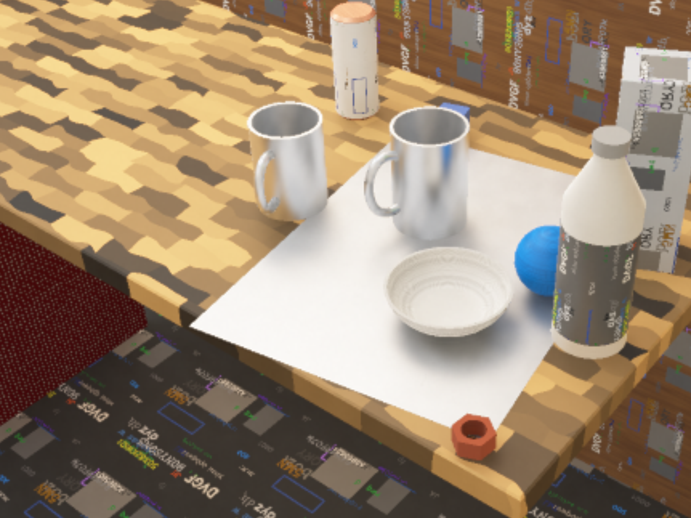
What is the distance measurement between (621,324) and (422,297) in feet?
0.62

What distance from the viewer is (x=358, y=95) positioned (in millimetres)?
1239

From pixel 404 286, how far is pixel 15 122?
1.953ft

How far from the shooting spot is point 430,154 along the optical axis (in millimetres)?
998

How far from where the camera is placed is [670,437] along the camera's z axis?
171.2 centimetres

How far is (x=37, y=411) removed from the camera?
2.08 metres

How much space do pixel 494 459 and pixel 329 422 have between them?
1208 mm

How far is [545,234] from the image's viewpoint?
0.94 m

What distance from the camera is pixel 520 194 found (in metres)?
1.12

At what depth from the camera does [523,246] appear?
954mm

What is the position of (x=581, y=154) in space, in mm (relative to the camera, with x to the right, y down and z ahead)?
(271, -120, 1177)

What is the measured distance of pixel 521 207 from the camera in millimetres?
1098

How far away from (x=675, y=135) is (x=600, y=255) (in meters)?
0.15

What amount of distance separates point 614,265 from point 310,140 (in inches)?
13.92

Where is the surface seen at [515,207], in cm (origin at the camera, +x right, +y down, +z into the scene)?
(18.2, -5.5, 109.8)

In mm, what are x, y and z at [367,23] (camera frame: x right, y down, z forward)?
(26, -271, 1190)

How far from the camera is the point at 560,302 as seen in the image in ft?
2.93
